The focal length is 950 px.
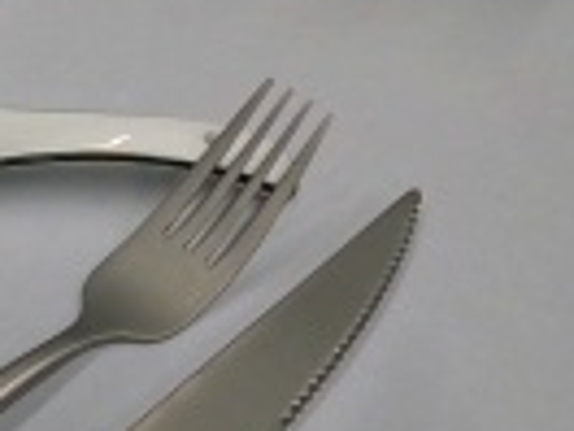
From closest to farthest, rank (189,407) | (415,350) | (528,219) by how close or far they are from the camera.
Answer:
1. (189,407)
2. (415,350)
3. (528,219)

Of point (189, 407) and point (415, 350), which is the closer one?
point (189, 407)

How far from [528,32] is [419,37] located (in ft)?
0.11

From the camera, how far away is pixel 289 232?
0.694 ft

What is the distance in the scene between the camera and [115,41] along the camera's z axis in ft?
0.82

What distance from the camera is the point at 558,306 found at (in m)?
0.21

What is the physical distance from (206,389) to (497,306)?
0.07m

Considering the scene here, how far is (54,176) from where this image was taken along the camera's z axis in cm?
21.0

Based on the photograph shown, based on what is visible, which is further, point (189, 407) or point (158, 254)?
point (158, 254)

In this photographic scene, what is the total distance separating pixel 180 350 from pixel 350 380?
34 mm

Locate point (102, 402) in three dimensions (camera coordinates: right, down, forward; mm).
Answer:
(-35, 35, 172)

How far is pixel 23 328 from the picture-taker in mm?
180

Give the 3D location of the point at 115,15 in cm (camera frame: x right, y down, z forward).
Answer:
(-4.8, -5.5, 25.7)

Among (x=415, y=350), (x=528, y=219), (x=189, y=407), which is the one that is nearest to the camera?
(x=189, y=407)

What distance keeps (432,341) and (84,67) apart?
112mm

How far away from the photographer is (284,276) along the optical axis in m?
0.20

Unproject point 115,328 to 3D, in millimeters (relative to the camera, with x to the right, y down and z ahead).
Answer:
(-34, 22, 181)

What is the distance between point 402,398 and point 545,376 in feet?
0.10

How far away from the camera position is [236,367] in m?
0.18

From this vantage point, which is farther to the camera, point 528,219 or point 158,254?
point 528,219

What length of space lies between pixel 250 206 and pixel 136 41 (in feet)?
0.21

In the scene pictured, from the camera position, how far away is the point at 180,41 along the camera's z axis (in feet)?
0.83

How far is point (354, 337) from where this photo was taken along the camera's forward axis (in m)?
0.19
